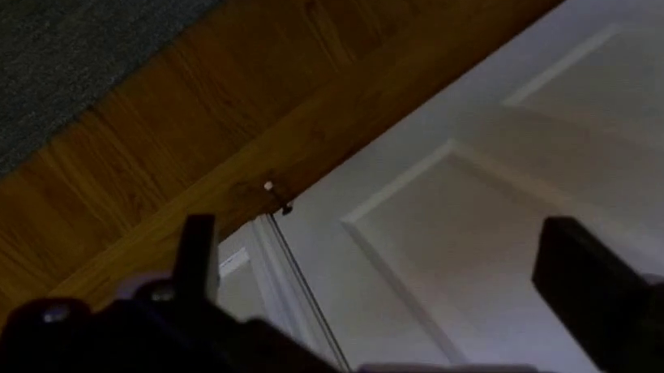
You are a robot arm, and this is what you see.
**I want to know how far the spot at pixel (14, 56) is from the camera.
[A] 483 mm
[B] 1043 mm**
B

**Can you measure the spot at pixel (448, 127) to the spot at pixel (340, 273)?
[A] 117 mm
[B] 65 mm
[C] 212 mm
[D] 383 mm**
D

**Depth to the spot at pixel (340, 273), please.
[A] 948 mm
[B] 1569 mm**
A

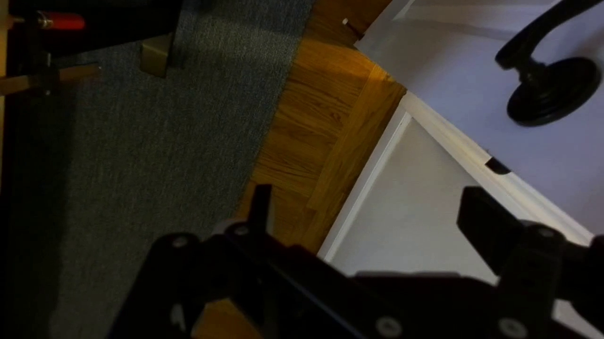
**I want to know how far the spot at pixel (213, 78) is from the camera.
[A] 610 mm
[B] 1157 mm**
B

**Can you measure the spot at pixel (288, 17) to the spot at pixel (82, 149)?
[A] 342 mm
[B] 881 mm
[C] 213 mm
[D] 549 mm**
B

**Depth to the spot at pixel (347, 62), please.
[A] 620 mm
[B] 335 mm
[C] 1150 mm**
C

